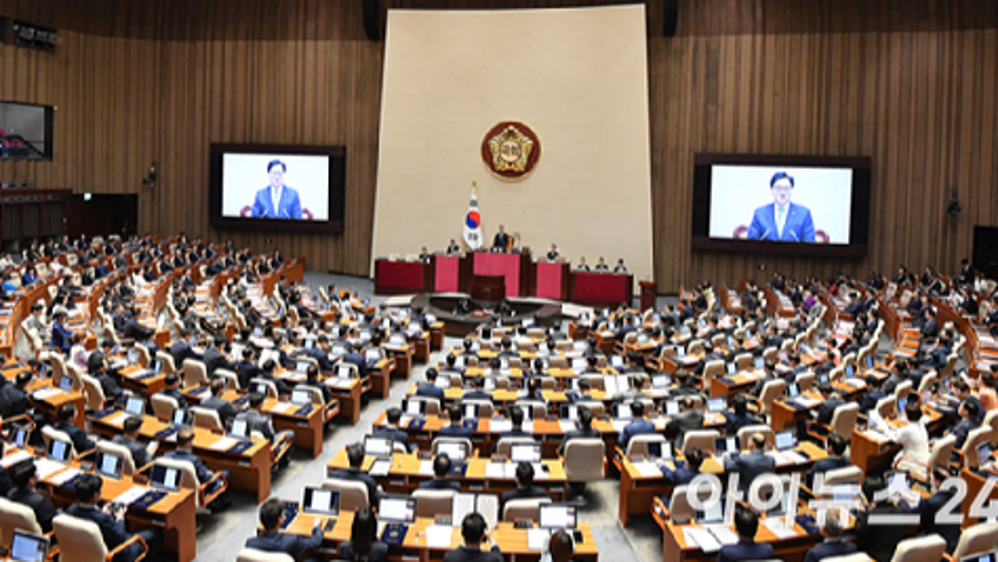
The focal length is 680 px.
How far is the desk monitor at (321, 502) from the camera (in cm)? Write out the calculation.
Endpoints: (303, 500), (339, 500)
Physical size ≈ 28.9 cm
Size in the image = 339 − 303 = 36 px
Distance from the camera = focal length × physical size / size in the image = 680 × 28.9 / 36 = 545.9 cm
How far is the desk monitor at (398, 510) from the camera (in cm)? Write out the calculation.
Endpoints: (378, 509), (414, 509)
Physical size ≈ 28.1 cm
Size in the image = 414 − 378 = 36 px
Distance from the camera = focal length × physical size / size in the image = 680 × 28.1 / 36 = 530.8 cm
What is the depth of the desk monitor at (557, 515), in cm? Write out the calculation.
Endpoints: (539, 516), (576, 516)
Physical size ≈ 29.0 cm
Size in the image = 576 − 539 = 37 px
Distance from the camera = focal length × physical size / size in the image = 680 × 29.0 / 37 = 533.0 cm
